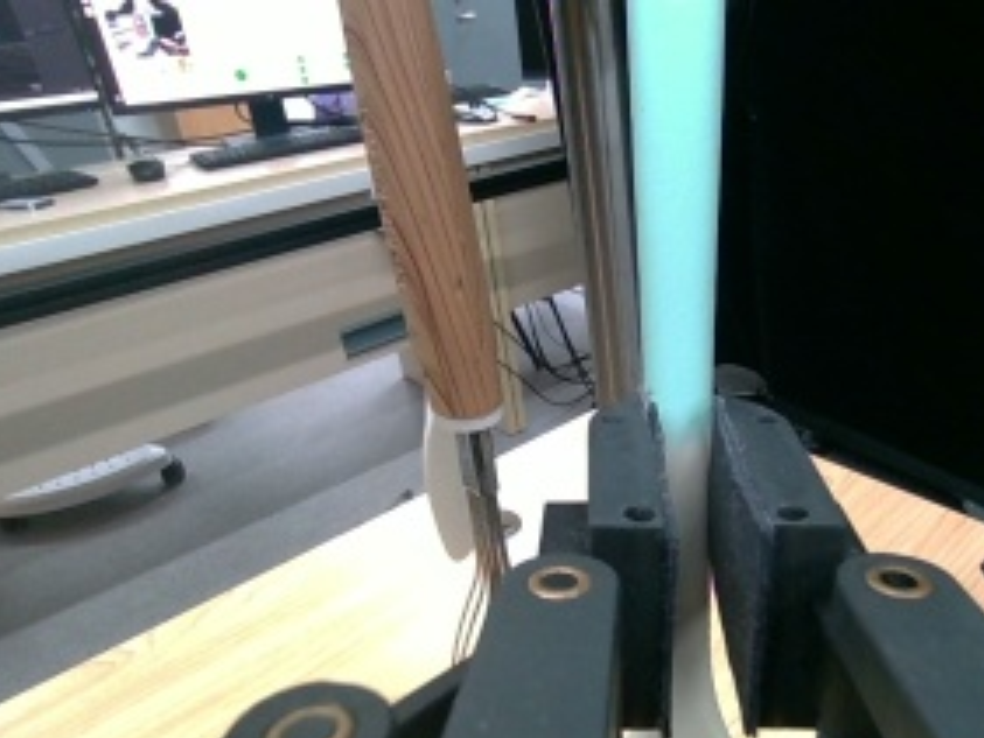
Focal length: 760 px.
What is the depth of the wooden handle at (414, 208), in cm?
14.5
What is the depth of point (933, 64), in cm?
112.4
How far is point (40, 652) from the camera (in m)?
1.35
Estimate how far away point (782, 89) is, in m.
1.37
